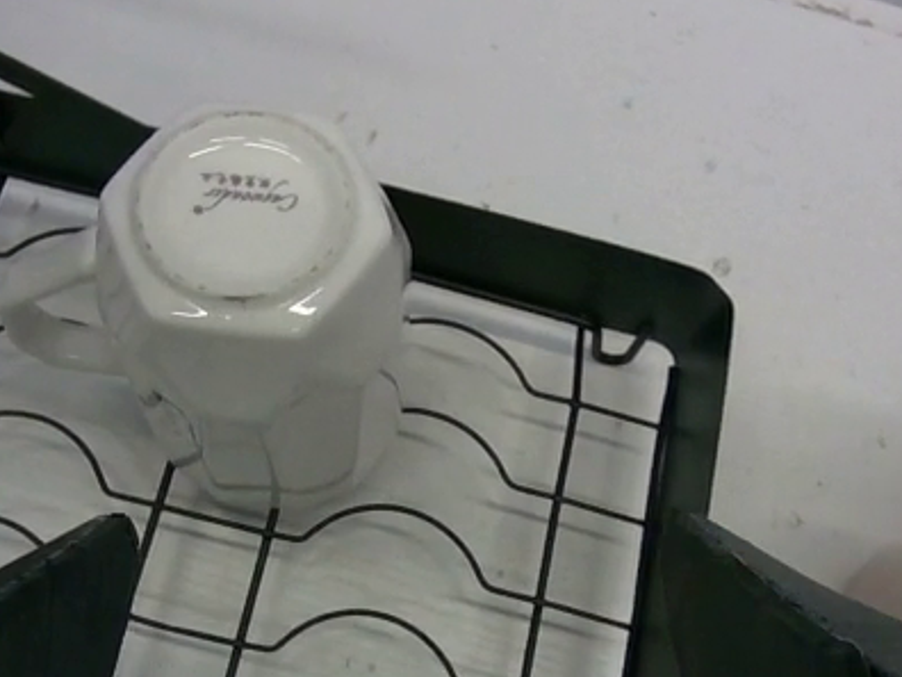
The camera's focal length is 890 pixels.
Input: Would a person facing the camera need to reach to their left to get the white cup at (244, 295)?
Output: no
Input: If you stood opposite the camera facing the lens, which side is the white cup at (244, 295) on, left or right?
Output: right
